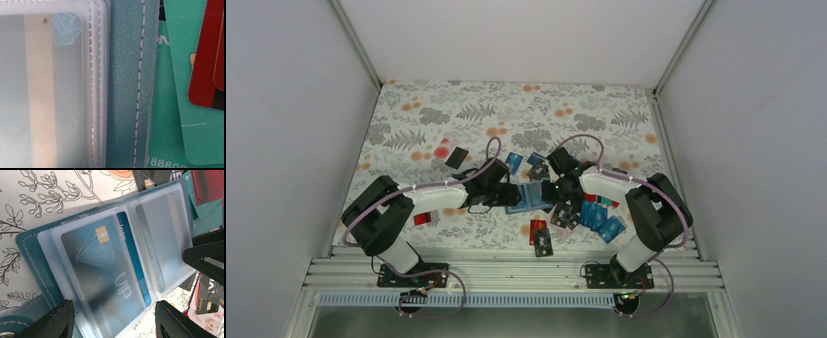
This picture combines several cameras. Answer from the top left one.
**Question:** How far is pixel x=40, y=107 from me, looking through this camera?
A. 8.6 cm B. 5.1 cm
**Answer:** A

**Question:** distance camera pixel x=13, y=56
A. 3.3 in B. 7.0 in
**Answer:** A

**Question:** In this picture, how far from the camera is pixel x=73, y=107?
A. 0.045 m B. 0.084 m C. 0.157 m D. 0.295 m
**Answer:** B

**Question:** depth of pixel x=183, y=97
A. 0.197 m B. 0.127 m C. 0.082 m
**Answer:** C

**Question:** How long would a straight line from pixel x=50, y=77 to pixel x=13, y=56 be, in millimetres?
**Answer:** 13 mm

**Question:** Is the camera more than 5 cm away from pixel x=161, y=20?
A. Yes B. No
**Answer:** A

